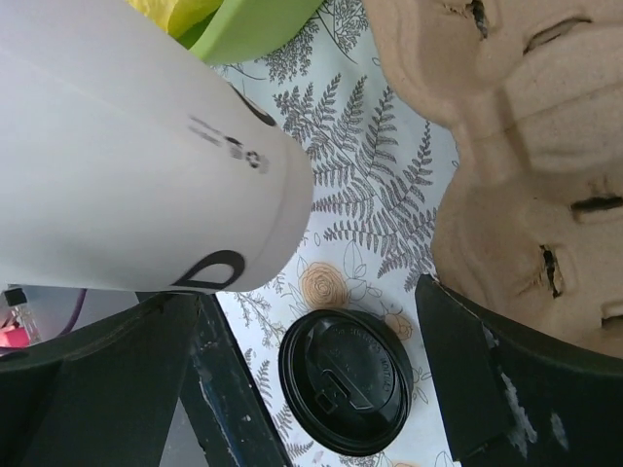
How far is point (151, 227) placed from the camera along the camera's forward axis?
0.273 feet

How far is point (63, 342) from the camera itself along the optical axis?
0.275ft

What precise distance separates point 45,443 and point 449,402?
0.10 metres

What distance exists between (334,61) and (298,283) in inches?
5.90

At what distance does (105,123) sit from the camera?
0.235 feet

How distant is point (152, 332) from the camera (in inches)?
4.07

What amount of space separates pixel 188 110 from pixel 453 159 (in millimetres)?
153

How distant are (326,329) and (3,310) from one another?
738mm

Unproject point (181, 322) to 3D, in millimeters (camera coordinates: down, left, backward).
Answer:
(28, 43, -125)

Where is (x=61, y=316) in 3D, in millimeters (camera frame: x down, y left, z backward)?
(123, 389, -589)

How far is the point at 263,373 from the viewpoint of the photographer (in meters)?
0.32

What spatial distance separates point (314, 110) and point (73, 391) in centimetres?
21.1

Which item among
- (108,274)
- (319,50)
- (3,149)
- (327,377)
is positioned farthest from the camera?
(327,377)

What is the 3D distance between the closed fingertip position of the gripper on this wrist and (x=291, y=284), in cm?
13.7

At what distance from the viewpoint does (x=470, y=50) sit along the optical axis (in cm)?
15.4

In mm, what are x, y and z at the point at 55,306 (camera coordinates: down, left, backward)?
(109, 403, -596)

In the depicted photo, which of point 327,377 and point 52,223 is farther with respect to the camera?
point 327,377

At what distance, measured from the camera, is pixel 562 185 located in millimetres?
131

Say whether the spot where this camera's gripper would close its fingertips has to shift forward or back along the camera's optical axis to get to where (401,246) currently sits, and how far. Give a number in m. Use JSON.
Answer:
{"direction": "forward", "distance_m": 0.077}

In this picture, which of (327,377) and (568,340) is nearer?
(568,340)

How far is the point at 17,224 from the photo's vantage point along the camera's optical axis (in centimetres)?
6.8

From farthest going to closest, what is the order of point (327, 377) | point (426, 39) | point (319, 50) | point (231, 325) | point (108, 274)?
point (231, 325), point (327, 377), point (319, 50), point (426, 39), point (108, 274)

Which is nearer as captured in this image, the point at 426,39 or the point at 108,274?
the point at 108,274

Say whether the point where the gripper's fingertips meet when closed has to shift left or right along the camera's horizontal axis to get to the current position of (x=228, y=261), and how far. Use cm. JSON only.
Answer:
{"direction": "left", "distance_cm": 2.0}

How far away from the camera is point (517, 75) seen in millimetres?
117

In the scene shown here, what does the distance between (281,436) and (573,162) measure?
302mm

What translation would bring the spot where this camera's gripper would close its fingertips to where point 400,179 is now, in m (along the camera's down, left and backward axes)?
(-0.053, -0.052, -0.070)
